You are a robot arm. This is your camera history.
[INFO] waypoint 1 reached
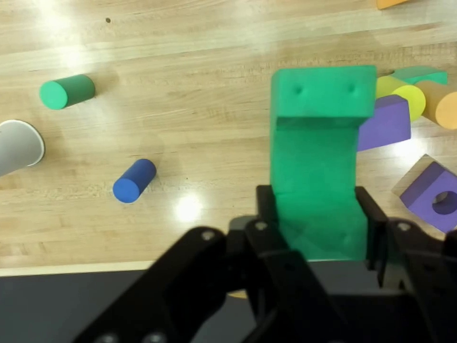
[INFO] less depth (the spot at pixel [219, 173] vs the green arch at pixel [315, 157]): green arch at pixel [315, 157]
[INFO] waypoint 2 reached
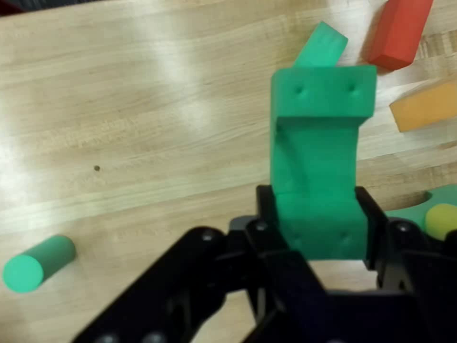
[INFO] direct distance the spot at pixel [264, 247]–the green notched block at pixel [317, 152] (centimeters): 6
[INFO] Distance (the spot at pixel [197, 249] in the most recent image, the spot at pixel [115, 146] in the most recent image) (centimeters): 32
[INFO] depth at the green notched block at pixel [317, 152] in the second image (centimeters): 15
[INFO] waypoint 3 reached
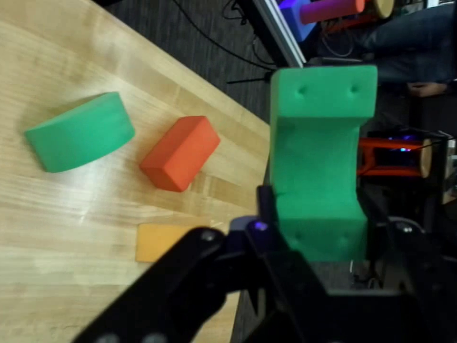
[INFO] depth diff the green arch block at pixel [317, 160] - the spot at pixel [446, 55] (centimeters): -158
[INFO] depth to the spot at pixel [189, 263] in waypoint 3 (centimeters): 10
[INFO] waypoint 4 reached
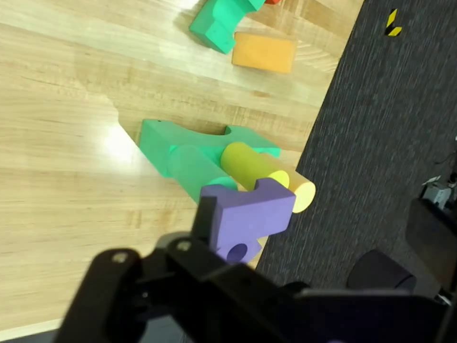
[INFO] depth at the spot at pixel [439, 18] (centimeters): 227
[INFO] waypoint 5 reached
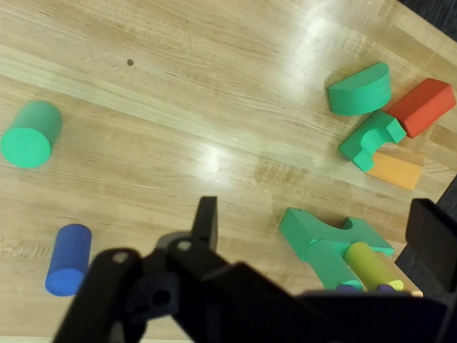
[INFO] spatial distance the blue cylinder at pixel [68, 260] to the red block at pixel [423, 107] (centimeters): 46
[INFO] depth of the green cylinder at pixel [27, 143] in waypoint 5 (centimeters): 30
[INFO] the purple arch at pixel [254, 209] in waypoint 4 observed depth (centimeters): 28
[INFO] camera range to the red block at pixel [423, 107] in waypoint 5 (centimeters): 44
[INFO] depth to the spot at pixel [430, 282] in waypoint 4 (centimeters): 415
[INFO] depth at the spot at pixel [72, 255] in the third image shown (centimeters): 30
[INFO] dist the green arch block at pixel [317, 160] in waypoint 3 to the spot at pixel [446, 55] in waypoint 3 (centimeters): 200
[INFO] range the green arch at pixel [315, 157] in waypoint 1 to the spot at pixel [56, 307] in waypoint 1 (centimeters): 234
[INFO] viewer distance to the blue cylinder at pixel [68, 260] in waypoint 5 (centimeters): 37
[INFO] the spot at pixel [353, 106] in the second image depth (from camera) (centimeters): 14
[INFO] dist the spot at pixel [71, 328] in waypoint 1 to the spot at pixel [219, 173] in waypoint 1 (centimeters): 207
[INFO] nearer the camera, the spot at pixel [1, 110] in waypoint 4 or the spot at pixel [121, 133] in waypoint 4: spot at pixel [1, 110] in waypoint 4
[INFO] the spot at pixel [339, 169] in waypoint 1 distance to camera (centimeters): 15
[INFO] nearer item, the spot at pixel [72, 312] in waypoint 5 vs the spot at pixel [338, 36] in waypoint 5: spot at pixel [72, 312] in waypoint 5
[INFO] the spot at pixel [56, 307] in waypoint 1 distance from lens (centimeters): 210
